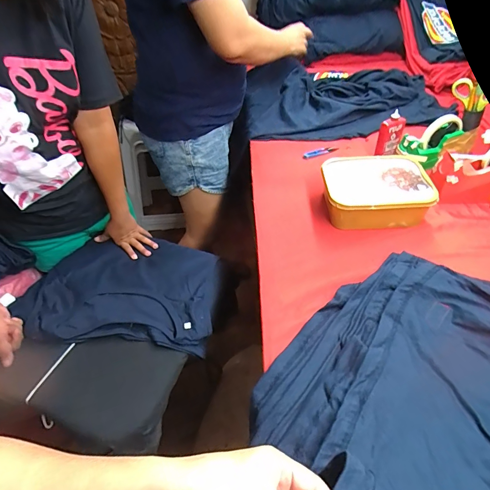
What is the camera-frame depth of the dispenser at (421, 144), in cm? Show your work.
Edge pixels: (453, 113), (413, 158)
Actual size parallel to the image plane ≈ 14.3 cm
Size in the image = √((453 − 413)² + (158 − 113)²) = 60 px
Focal length ≈ 340 px
Depth = focal length × actual size / size in the image = 340 × 14.3 / 60 = 81.0 cm
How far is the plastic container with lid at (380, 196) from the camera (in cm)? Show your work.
Edge pixels: (324, 199), (438, 192)
Actual size parallel to the image plane ≈ 23.5 cm
Size in the image = √((438 − 324)² + (199 − 192)²) = 114 px
Depth = focal length × actual size / size in the image = 340 × 23.5 / 114 = 70.1 cm
